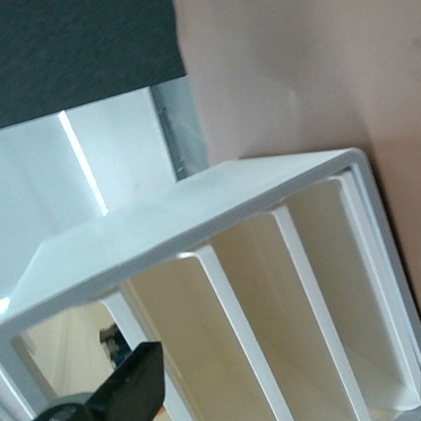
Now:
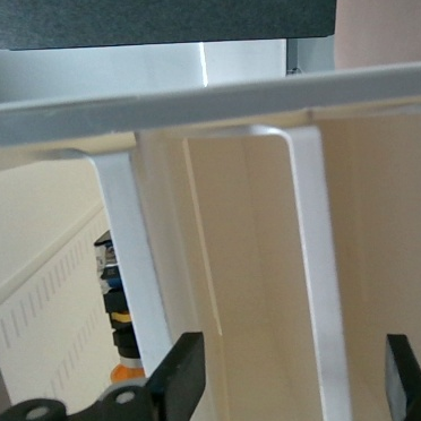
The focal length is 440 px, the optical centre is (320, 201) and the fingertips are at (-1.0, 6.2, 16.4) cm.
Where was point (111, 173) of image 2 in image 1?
[115, 304]
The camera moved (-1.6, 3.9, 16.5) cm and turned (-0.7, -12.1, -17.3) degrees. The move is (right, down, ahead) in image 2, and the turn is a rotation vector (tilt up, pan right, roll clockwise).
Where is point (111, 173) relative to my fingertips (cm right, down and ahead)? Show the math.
Match in image 1: (115, 304)
Lens distortion: small
Without the rotation = (115, 304) rotated by (0.7, 12.1, 17.3) degrees = (200, 244)
Parallax in x = 200 - 111 = 89 px
Pixels from centre = 200 - 320 = -120 px
Depth = (focal length * move right - pixels from centre * move ahead) / parallax = (440 * (-1.6) - (-120) * 16.5) / 89 = (-704 - (-1980)) / 89 = 1276 / 89 = 14.3 cm
Right of the camera = (x - centre x) * depth / focal length = (111 - 320) * 14.3 / 440 = -6.8 cm
Down from the camera = (y - centre y) * depth / focal length = (173 - 201) * 14.3 / 440 = -0.9 cm
Offset = (right, down, depth) - fingertips = (-6.8, -0.9, 14.3) - (-1.0, 6.2, 16.4) = (-5.8, -7.1, -2.1) cm
Between the fingers? no
